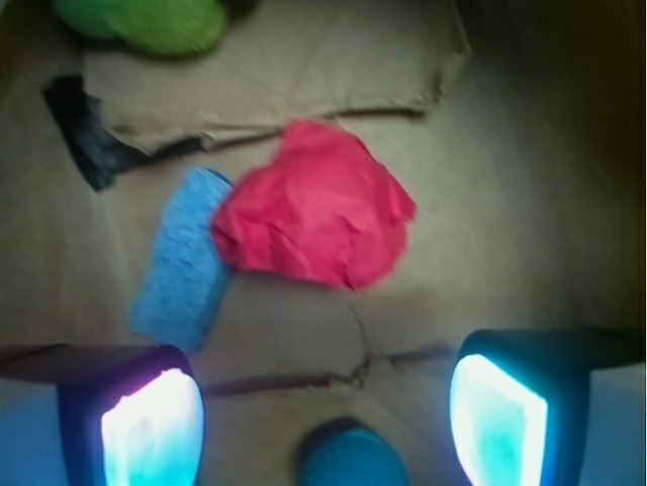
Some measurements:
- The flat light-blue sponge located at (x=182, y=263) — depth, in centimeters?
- I'd estimate 12.1 centimeters.
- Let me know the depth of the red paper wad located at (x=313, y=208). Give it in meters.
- It's roughly 0.091 meters from the lens.
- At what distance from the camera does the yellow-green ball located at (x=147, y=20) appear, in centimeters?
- Looks like 10.6 centimeters.
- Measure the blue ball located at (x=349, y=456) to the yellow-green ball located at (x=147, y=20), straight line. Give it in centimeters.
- About 16.5 centimeters, straight-line.
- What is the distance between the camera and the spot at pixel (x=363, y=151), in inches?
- About 4.1 inches.
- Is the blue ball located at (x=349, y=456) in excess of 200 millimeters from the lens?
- no
